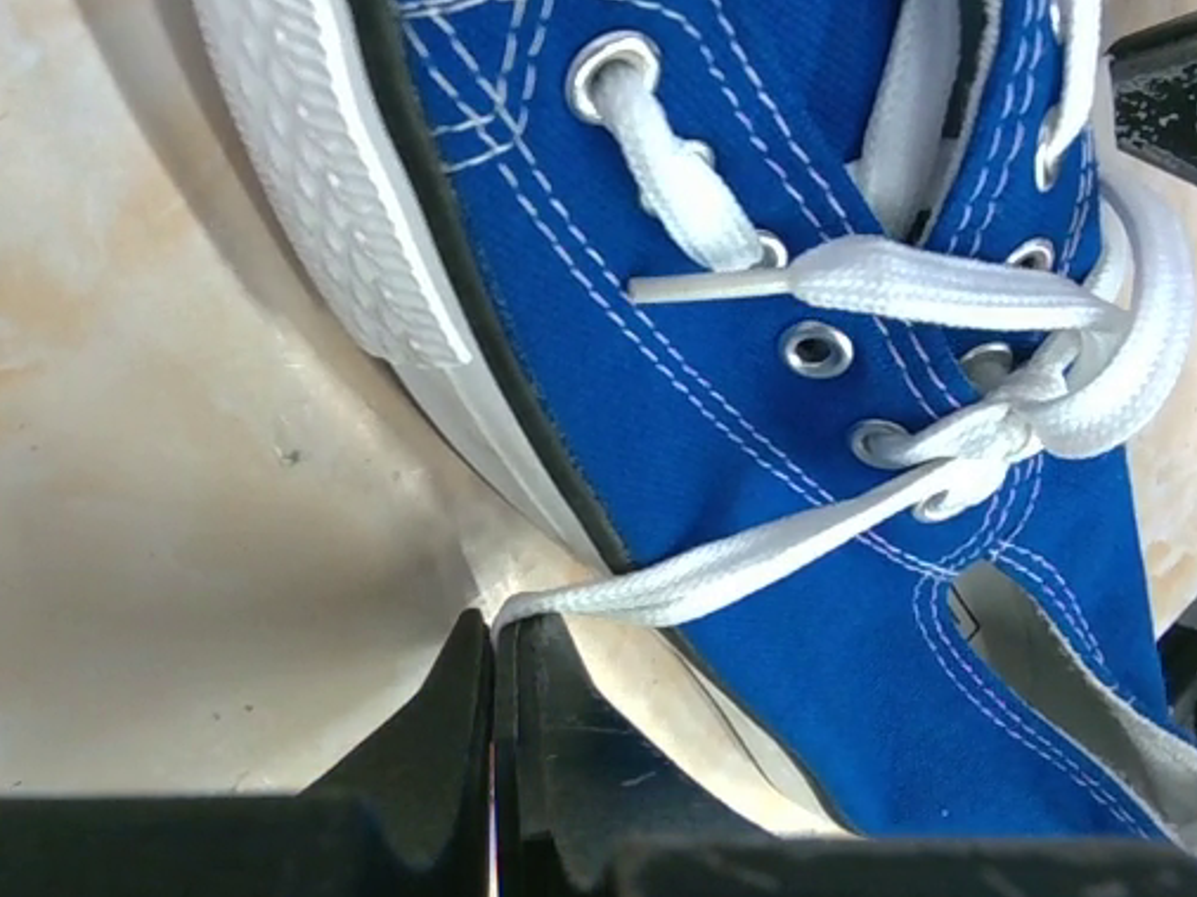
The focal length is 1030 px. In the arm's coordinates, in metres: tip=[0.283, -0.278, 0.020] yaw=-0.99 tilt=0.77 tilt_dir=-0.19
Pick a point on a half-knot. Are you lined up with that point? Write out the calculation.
Half-knot: at (1006, 412)
Where the gripper would land if lowered vertically: (479, 608)
Error right in the image ≈ 0.045 m
Error up in the image ≈ 0.035 m
Image right, in the arm's axes = (cos(yaw), sin(yaw)) = (cos(-0.99), sin(-0.99)) = (0.549, -0.836)
Image up, in the arm's axes = (-sin(yaw), cos(yaw)) = (0.836, 0.549)
Move = error right × image right + error up × image up = 0.045 × (0.549, -0.836) + 0.035 × (0.836, 0.549) = (0.054, -0.018) m
Target = tip + move = (0.283, -0.278) + (0.054, -0.018) = (0.337, -0.296) m
Distance to move = √(0.054² + (-0.018)²) = 0.057 m
Lined up (within 0.02 m)? 0.057 ≥ 0.02, so no
